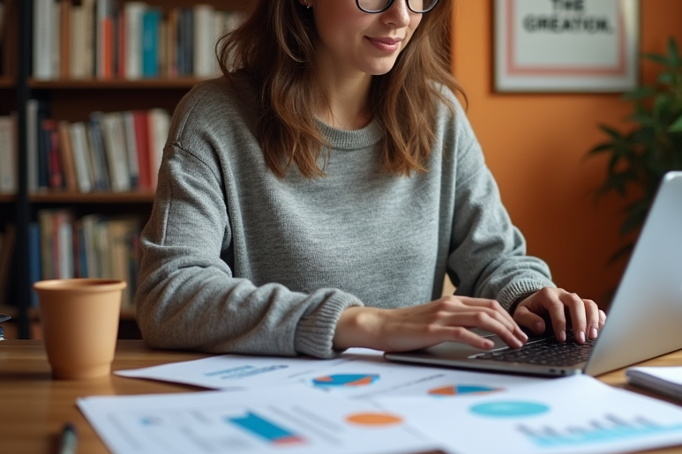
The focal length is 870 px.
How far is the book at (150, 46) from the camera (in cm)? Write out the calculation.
Opposite edges: (152, 7), (149, 77)
Real span ≈ 24.2 cm
Apparent span = √((152 - 149)² + (77 - 7)²) = 70 px
Distance from the camera = focal length × real span / apparent span = 870 × 24.2 / 70 = 300.8 cm
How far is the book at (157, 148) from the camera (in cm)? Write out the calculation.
Opposite edges: (155, 108), (155, 188)
Real span ≈ 27.4 cm
Apparent span = 188 - 108 = 80 px
Distance from the camera = focal length × real span / apparent span = 870 × 27.4 / 80 = 298.0 cm
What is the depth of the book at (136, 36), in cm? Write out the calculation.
Opposite edges: (136, 2), (129, 79)
Real span ≈ 26.5 cm
Apparent span = √((136 - 129)² + (79 - 2)²) = 77 px
Distance from the camera = focal length × real span / apparent span = 870 × 26.5 / 77 = 299.4 cm
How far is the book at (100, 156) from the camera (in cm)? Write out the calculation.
Opposite edges: (93, 112), (102, 191)
Real span ≈ 27.2 cm
Apparent span = √((102 - 93)² + (191 - 112)²) = 80 px
Distance from the camera = focal length × real span / apparent span = 870 × 27.2 / 80 = 295.8 cm
